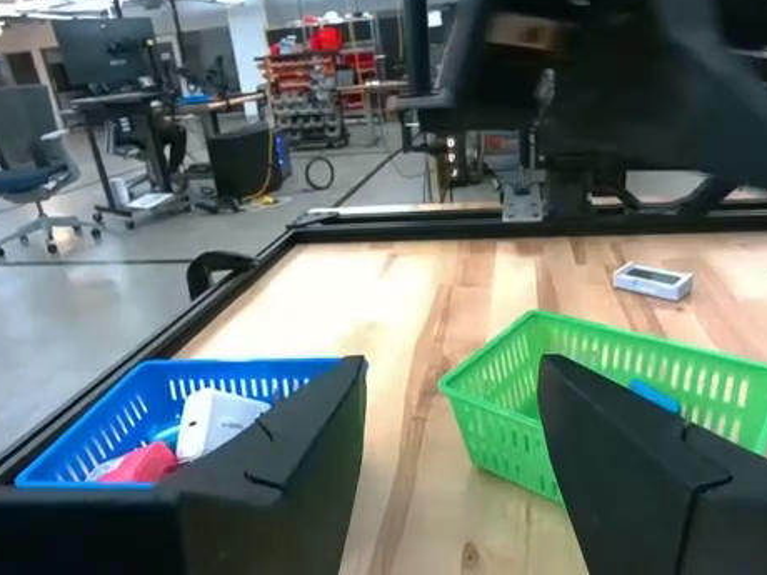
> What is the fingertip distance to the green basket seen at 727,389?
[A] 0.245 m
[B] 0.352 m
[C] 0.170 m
[A]
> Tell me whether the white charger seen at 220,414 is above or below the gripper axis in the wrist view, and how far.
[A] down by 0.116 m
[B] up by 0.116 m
[A]
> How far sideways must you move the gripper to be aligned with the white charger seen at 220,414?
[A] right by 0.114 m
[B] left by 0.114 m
[B]
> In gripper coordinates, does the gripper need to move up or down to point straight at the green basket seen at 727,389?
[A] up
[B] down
[B]
